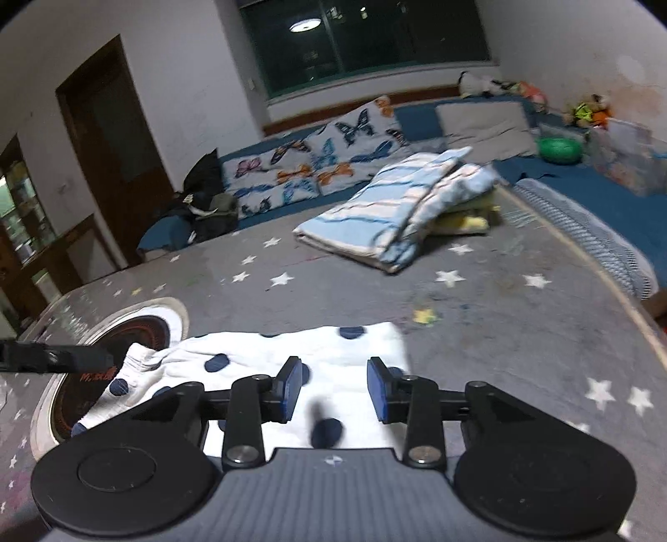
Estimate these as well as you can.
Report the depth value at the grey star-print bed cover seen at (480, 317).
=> 23.4 cm.
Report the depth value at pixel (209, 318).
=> 34.6 cm.
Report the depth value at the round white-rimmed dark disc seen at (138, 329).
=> 38.1 cm.
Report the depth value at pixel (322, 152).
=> 170.4 cm.
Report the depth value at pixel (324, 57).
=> 208.4 cm.
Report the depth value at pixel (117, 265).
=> 249.6 cm.
